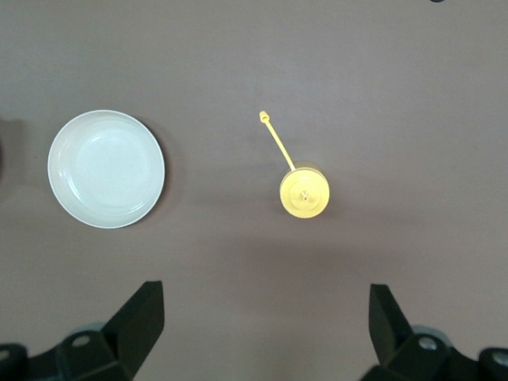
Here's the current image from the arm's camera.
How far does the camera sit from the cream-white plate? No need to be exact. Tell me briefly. 60 centimeters, roughly.
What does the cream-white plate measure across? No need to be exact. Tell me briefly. Looks like 20 centimeters.
